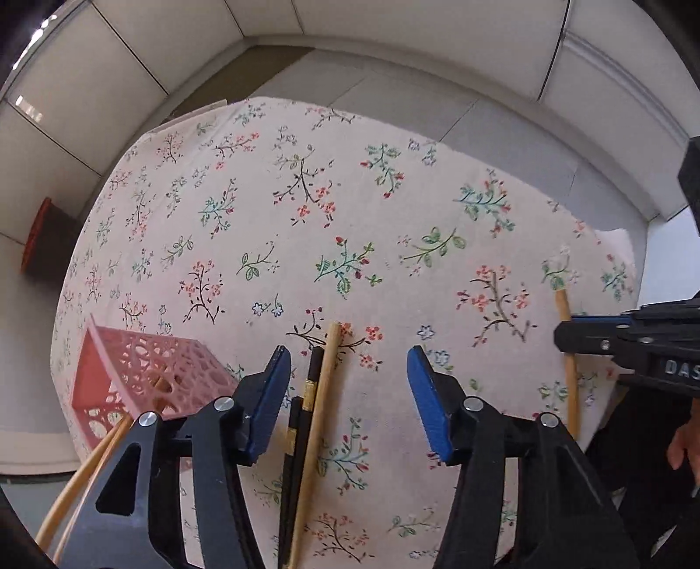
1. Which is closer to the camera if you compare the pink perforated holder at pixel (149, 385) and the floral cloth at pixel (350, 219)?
the pink perforated holder
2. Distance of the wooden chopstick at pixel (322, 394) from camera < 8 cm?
no
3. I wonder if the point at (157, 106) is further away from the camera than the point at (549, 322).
yes
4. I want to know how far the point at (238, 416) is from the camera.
7 cm
